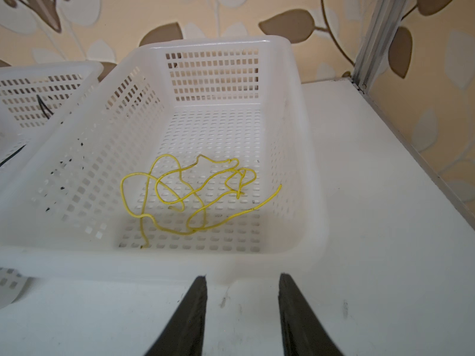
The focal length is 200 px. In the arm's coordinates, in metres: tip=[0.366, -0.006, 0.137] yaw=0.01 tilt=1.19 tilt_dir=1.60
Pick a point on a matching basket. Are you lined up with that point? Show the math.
Matching basket: at (212, 41)
Where the gripper would land if lowered vertically: (248, 323)
Gap right in the image ≈ -0.046 m
Gap up in the image ≈ 0.353 m
Image right, in the arm's axes = (cos(yaw), sin(yaw)) = (cos(0.01), sin(0.01)) = (1.000, 0.010)
Image up, in the arm's axes = (-sin(yaw), cos(yaw)) = (-0.010, 1.000)
Move = gap right · image right + gap up · image up = -0.046 · (1.000, 0.010) + 0.353 · (-0.010, 1.000) = (-0.050, 0.353) m
Goal = tip + move = (0.366, -0.006) + (-0.050, 0.353) = (0.316, 0.347) m
Distance to move = √((-0.050)² + 0.353²) = 0.357 m
Lined up (within 0.02 m)? 0.357 ≥ 0.02, so no
